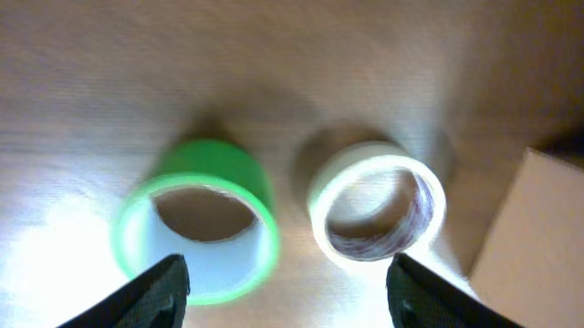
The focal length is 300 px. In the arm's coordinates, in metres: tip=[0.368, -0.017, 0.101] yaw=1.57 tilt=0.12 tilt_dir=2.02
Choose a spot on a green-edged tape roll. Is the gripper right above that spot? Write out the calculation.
Green-edged tape roll: at (230, 263)
Spot straight below the gripper: (274, 149)
Offset right in the image ≈ -0.032 m
Offset up in the image ≈ -0.071 m
Image right, in the arm's axes = (cos(yaw), sin(yaw)) = (cos(1.57), sin(1.57)) = (0.001, 1.000)
Image up, in the arm's axes = (-sin(yaw), cos(yaw)) = (-1.000, 0.001)
Move = offset right · image right + offset up · image up = -0.032 · (0.001, 1.000) + (-0.071) · (-1.000, 0.001) = (0.071, -0.032) m
New position = tip + move = (0.368, -0.017) + (0.071, -0.032) = (0.439, -0.049) m
Distance to move = √(0.071² + (-0.032)²) = 0.078 m
Lined up (within 0.02 m)? 0.078 ≥ 0.02, so no
